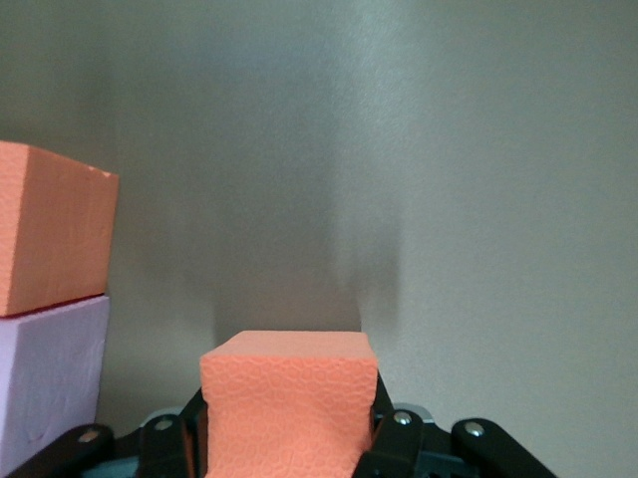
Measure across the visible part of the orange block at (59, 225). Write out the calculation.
Actual size: about 5.8 cm
Endpoints: (59, 155), (59, 302)
Size in pixels = 302 - 155 = 147 px
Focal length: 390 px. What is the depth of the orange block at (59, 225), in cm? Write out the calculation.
Depth = focal length * actual size / size in pixels = 390 * 5.8 / 147 = 15.4 cm
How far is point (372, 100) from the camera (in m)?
0.194
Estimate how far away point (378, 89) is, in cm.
19.5
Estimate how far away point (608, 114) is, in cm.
19.6
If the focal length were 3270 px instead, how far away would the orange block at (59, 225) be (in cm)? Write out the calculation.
Depth = focal length * actual size / size in pixels = 3270 * 5.8 / 147 = 129.0 cm
